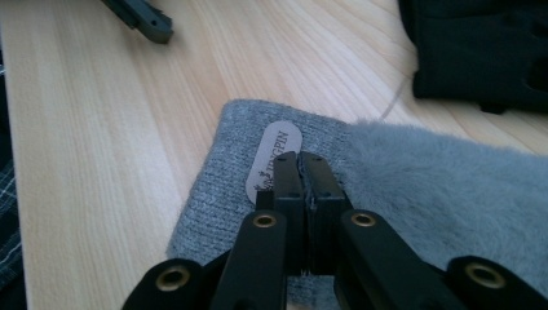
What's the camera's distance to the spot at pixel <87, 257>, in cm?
13.4 cm
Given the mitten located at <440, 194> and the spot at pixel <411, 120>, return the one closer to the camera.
The mitten located at <440, 194>
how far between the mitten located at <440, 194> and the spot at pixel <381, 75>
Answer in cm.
7.9 cm
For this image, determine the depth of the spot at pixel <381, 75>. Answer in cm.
16.1 cm
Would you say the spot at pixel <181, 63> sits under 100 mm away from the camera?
No
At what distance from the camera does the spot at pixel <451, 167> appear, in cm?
11.6 cm
